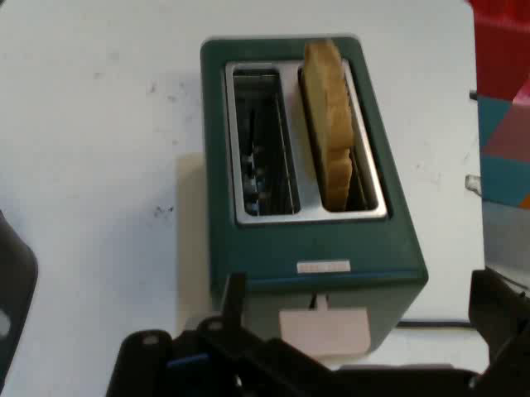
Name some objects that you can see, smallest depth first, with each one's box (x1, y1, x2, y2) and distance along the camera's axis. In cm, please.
- bread slice: [303, 40, 354, 211], 28.7 cm
- green toaster: [200, 36, 428, 353], 29.5 cm

